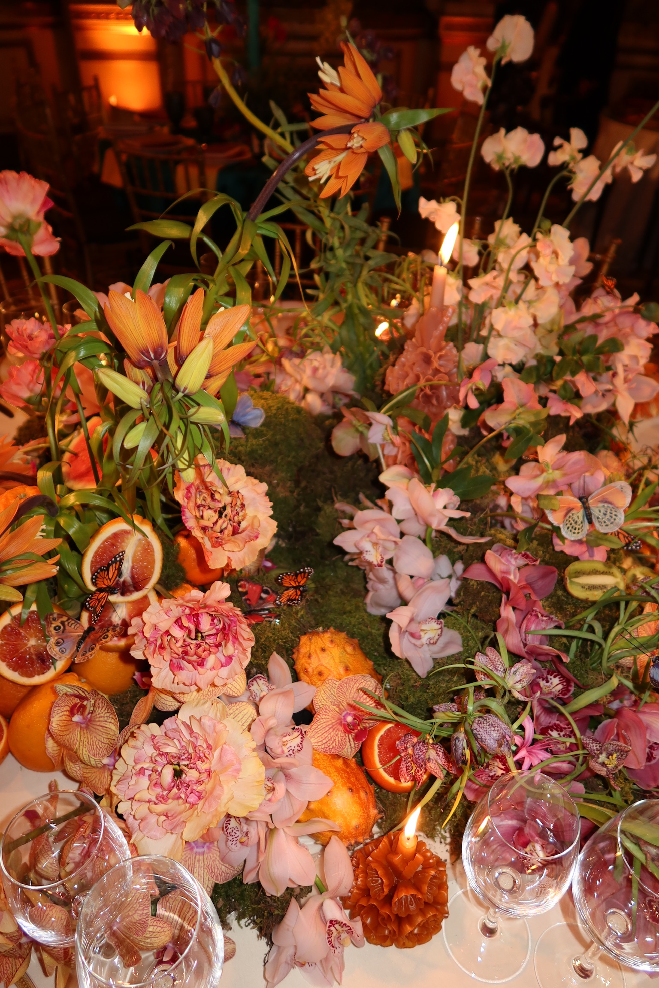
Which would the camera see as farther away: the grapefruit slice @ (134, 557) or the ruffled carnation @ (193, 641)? the grapefruit slice
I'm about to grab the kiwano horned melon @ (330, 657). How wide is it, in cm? 6.3 centimetres
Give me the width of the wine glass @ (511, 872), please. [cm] 7.4 centimetres
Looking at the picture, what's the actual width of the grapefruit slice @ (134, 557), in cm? 6.7 centimetres
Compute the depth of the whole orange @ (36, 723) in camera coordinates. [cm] 70.9 centimetres
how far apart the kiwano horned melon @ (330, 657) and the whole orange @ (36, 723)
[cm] 23.2 centimetres
